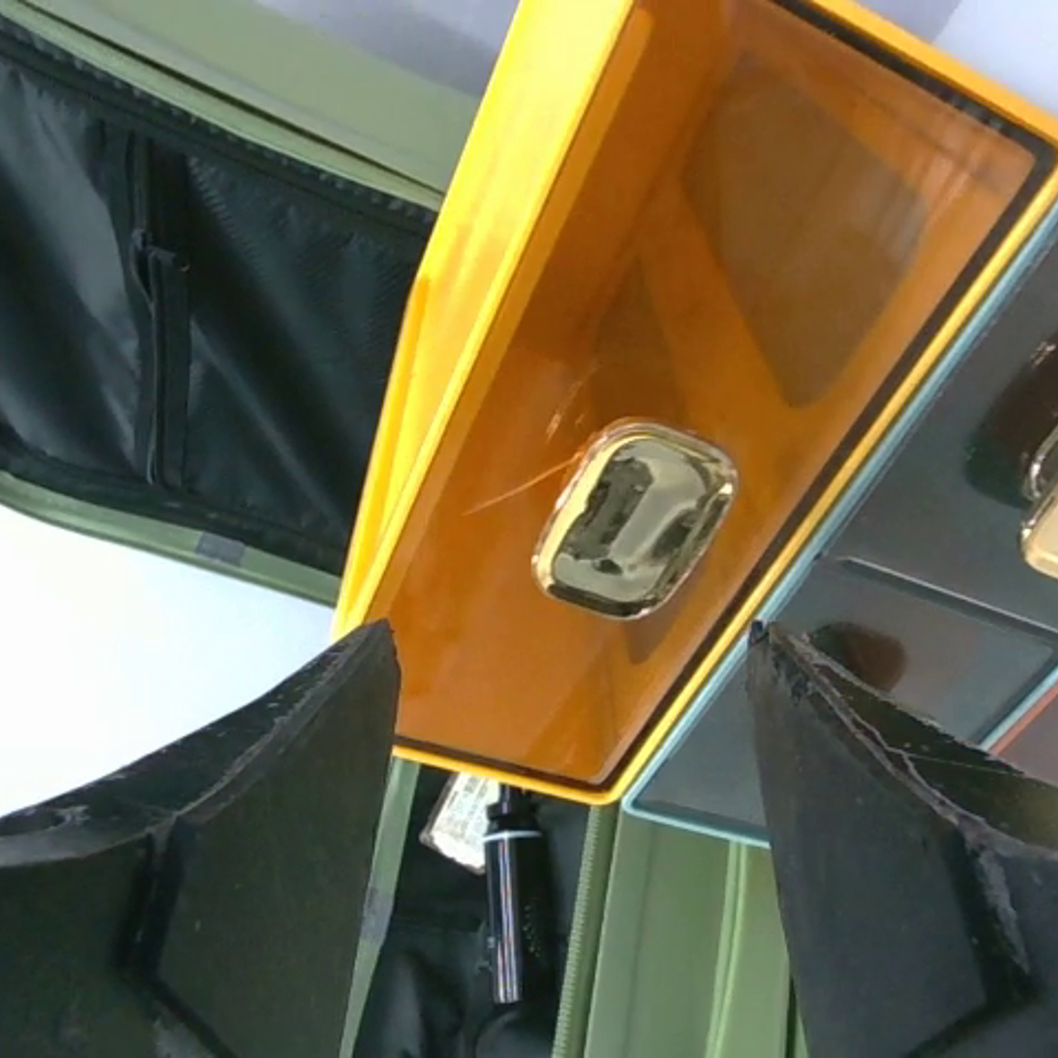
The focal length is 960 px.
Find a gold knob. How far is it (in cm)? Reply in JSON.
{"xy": [644, 501], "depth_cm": 15.8}
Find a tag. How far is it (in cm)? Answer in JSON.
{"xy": [457, 825], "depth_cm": 65.4}
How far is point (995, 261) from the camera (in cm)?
15.1
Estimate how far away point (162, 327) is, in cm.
48.3
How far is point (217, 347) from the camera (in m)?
0.510
